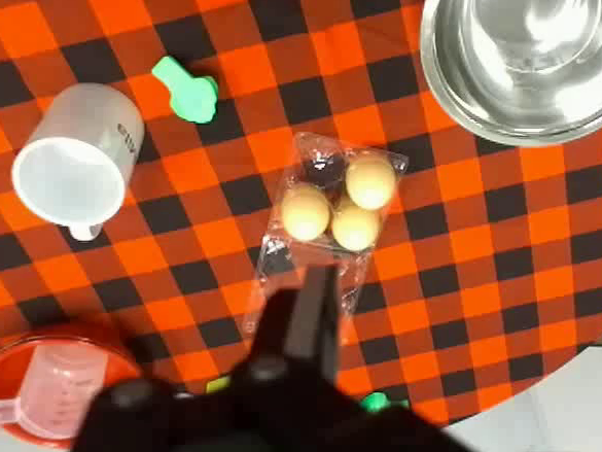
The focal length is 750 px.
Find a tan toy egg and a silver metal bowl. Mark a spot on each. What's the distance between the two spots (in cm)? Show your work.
Tan toy egg: pixel (369, 176), depth ≈ 66.9 cm
Silver metal bowl: pixel (552, 11), depth ≈ 64.4 cm
Gap across the image ≈ 21.0 cm
Depth gap = 66.9 - 64.4 = 2.5 cm
Distance = sqrt(gap across the image^2 + depth gap^2) = sqrt(21.0^2 + 2.5^2) = 21.1 cm
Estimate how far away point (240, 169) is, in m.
0.71
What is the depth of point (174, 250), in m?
0.75
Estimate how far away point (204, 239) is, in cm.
75.0
